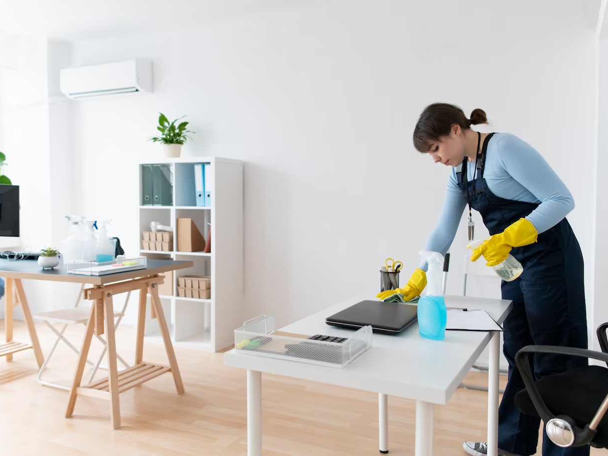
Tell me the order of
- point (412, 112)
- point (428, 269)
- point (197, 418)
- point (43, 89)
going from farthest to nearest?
1. point (43, 89)
2. point (412, 112)
3. point (197, 418)
4. point (428, 269)

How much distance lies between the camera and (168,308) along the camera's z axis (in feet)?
14.7

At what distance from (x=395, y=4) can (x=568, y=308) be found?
2698 millimetres

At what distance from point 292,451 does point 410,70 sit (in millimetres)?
2684

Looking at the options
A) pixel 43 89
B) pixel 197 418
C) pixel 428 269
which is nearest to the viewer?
pixel 428 269

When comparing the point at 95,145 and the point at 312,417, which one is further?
the point at 95,145

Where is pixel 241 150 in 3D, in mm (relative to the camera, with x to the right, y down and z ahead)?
(-534, -660, 4305)

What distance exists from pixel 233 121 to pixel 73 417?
2.57 metres

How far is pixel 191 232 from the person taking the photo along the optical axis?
4085 mm

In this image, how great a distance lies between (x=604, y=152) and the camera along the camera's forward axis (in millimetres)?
3096

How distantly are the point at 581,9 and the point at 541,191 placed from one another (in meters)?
2.14

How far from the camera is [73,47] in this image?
4.94m

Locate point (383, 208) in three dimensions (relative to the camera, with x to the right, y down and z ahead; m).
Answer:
(0.60, -0.14, 3.83)

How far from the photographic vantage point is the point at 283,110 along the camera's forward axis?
4.12 metres

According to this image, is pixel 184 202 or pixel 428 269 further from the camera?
pixel 184 202

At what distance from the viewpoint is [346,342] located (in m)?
1.25

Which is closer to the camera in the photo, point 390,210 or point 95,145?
point 390,210

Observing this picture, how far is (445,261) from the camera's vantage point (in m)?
3.32

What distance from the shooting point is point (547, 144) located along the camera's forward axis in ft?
11.1

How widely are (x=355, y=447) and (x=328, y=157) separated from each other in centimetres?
222

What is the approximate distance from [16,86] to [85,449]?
4009 mm

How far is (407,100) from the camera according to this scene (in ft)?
12.2

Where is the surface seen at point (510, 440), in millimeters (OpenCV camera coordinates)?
(886, 912, 2201)
